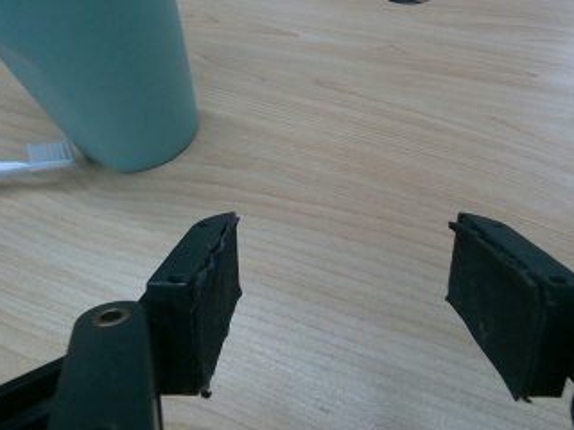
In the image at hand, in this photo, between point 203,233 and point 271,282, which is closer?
point 203,233

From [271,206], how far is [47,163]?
11.7 centimetres

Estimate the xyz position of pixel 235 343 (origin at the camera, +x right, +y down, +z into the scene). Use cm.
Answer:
(-2.0, 5.2, 15.9)

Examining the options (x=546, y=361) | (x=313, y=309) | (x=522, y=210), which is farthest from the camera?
(x=522, y=210)

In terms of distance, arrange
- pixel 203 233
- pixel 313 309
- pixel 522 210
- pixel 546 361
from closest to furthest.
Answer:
pixel 546 361
pixel 203 233
pixel 313 309
pixel 522 210

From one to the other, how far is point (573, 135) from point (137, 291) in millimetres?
250

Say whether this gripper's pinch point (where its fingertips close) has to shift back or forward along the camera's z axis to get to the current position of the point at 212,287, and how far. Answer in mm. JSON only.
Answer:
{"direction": "back", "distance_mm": 29}

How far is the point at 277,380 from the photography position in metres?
0.149

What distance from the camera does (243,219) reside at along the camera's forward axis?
0.197m

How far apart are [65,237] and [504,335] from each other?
196 mm

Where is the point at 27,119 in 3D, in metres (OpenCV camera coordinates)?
(-0.166, -0.062, 0.259)

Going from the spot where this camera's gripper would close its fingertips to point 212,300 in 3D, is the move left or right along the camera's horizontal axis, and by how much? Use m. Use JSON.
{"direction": "left", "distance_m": 0.031}

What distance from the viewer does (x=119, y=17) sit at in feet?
0.536

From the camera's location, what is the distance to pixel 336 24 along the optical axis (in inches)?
12.14

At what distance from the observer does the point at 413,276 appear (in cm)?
17.0

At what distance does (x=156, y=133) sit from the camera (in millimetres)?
209

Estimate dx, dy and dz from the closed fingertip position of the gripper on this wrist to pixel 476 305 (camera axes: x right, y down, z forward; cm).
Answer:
(2.9, 1.3, -2.3)

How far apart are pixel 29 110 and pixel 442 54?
285 millimetres

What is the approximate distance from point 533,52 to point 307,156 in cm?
19.3

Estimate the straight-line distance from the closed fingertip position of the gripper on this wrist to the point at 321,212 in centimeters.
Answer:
8.5

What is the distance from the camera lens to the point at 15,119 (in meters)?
0.260

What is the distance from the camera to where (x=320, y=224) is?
7.52 inches

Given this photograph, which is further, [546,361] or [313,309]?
[313,309]

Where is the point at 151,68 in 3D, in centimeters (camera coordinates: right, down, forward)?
(-6.3, -6.9, 18.7)

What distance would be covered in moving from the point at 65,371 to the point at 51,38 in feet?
0.492

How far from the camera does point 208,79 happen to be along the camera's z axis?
10.76 inches

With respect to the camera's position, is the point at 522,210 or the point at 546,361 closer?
the point at 546,361
